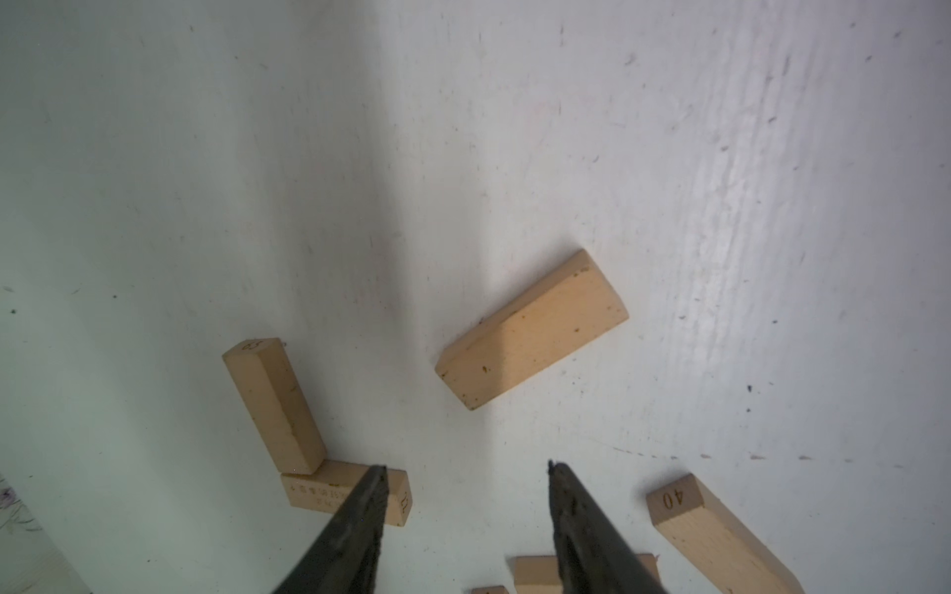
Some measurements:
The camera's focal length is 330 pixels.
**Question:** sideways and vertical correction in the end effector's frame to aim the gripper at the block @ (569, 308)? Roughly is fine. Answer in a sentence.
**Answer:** Aligning the claw with the block @ (569, 308) in gripper coordinates takes 0.03 meters to the right and 0.03 meters up.

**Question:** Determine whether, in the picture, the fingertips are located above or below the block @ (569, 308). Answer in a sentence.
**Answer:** The fingertips appear below the block @ (569, 308) in the picture.

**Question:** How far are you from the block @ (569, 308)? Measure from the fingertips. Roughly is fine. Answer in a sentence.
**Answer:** From the fingertips, the distance to the block @ (569, 308) comes to 0.06 meters.

